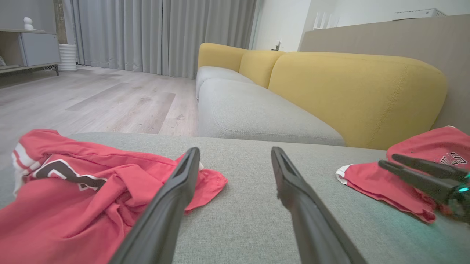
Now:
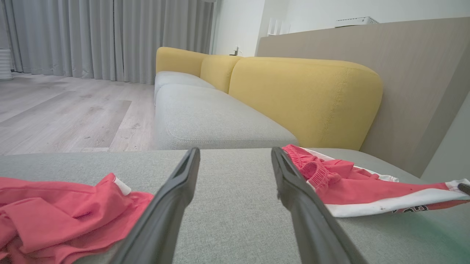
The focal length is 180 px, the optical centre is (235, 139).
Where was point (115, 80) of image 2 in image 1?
[161, 74]
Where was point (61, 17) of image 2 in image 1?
[118, 16]
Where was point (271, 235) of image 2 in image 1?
hidden
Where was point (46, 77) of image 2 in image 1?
[103, 70]
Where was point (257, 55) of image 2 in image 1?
[300, 49]
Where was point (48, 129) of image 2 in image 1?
[108, 115]
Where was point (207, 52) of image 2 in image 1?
[247, 47]
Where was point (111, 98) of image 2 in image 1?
[157, 90]
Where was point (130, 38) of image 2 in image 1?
[175, 34]
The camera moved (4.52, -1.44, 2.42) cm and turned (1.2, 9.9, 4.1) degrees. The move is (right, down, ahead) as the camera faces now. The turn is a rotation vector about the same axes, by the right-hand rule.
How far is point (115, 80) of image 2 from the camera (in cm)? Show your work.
Match in image 1: (161, 74)
Lens distortion: small
Without the rotation = (161, 74) rotated by (-1.2, -9.9, -4.1) degrees = (117, 79)
Parallax in x = 117 - 115 = 2 px, too small to triangulate
Depth by eye ≈ 304.7 cm
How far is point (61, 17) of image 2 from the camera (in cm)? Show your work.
Match in image 1: (118, 16)
Lens distortion: too large to triangulate
Depth by eye ≈ 245.8 cm
